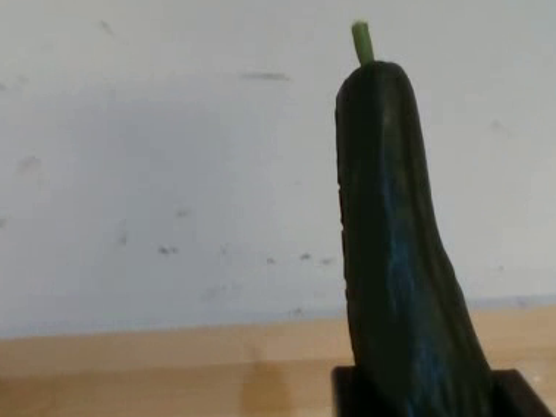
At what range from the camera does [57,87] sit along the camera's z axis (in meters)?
0.524

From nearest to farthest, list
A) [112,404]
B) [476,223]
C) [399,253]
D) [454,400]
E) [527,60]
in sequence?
[454,400], [399,253], [112,404], [476,223], [527,60]

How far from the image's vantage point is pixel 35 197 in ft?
1.582

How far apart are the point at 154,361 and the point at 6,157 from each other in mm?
162

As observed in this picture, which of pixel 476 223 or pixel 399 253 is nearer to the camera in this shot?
pixel 399 253

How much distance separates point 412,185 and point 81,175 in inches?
12.72

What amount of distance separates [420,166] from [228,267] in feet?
0.845

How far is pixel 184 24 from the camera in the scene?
1.784 ft

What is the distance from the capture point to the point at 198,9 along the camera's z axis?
550 millimetres

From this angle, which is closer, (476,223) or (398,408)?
(398,408)

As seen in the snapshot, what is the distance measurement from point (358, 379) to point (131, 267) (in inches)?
11.70

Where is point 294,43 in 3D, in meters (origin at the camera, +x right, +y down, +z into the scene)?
(0.009, -0.097, 0.529)

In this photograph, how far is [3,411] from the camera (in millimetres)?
404

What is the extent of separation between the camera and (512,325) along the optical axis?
40.8cm

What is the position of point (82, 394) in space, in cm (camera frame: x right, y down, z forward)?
(-9.0, 8.6, 40.6)

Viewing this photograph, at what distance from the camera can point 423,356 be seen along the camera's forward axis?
0.165 metres

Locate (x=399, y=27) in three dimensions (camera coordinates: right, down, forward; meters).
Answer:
(0.071, -0.106, 0.529)

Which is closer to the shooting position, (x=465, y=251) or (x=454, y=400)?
(x=454, y=400)

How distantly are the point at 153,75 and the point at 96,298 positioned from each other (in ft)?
0.479

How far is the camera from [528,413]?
0.150m

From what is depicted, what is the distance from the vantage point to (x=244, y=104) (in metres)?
0.506

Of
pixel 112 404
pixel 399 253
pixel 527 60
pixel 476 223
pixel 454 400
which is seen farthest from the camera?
pixel 527 60

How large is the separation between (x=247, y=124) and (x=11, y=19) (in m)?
0.173
